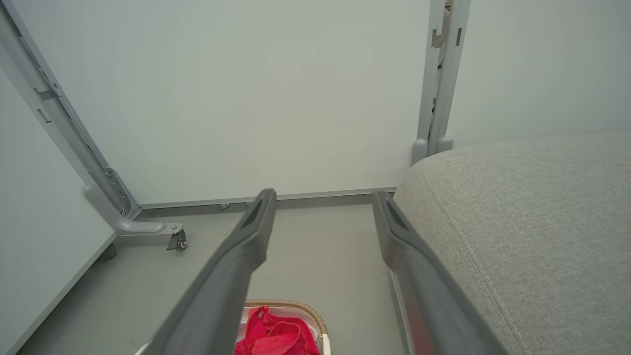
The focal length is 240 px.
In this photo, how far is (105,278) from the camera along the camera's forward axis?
703 mm

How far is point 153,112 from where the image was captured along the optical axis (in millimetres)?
683

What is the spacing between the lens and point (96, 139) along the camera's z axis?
0.736 m

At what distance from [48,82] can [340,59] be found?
31.62 inches

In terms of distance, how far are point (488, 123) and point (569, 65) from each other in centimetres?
20.2

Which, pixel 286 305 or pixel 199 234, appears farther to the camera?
pixel 199 234

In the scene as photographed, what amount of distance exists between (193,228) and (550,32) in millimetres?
1128

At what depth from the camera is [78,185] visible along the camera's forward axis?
2.148ft

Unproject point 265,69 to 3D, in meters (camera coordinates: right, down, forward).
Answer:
(-0.124, -0.319, 0.610)

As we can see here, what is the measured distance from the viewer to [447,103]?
63.5cm

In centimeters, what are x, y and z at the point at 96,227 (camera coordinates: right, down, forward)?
(-63.8, 9.1, 69.0)

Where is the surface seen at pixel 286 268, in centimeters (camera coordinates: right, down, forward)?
(-8.3, 20.5, 68.7)

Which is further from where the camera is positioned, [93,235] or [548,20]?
[93,235]

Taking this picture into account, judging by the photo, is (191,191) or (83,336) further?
(191,191)

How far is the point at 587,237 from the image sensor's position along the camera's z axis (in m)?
0.220

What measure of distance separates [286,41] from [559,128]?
74.8 cm

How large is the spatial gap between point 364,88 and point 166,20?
1.632 ft

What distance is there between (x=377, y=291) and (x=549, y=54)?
685 mm

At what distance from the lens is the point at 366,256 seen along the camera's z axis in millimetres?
674

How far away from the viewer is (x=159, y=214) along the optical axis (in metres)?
0.957

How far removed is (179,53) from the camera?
0.592 meters
